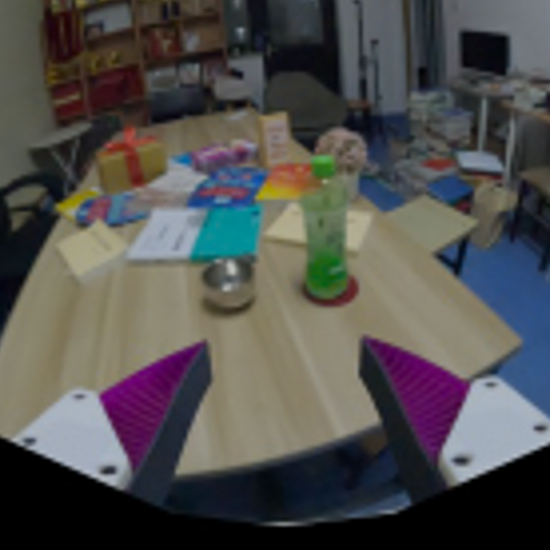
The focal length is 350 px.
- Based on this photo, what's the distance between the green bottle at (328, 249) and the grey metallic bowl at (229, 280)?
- 18.0 centimeters or so.
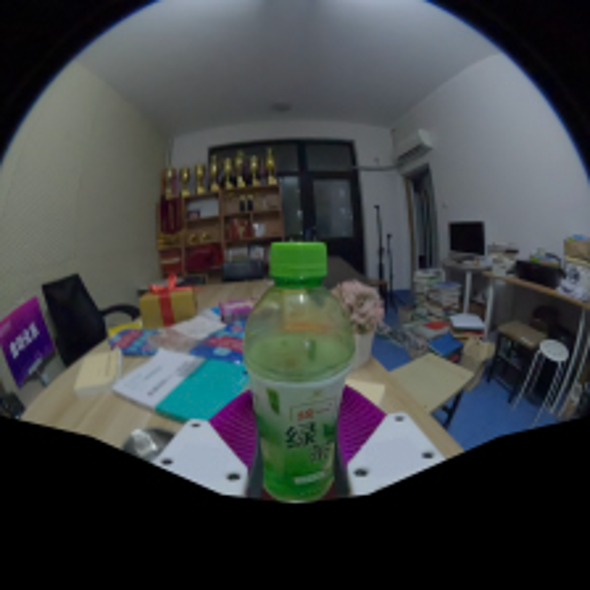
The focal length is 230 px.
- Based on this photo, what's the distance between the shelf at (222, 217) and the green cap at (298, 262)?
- 285.6 centimeters or so.
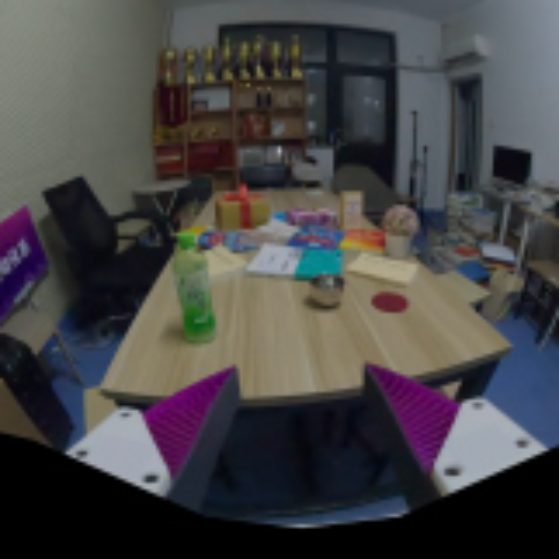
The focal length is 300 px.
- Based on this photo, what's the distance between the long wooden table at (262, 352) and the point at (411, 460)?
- 52.9 centimeters or so.
